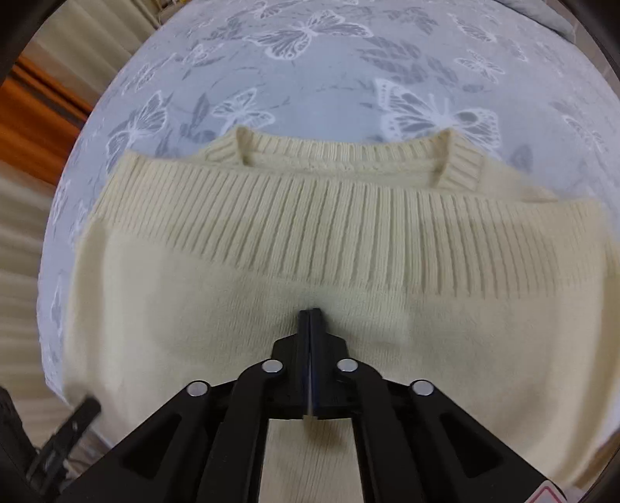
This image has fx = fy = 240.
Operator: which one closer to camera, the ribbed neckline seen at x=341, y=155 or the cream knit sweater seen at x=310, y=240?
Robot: The cream knit sweater
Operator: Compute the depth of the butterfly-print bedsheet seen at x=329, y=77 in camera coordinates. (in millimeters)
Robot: 167 mm
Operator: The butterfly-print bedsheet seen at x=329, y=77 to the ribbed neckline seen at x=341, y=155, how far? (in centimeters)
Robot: 9.9 cm
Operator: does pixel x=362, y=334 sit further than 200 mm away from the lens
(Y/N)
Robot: N
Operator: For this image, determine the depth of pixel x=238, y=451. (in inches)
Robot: 1.6 in
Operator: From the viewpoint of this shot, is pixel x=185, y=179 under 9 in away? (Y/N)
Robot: Y
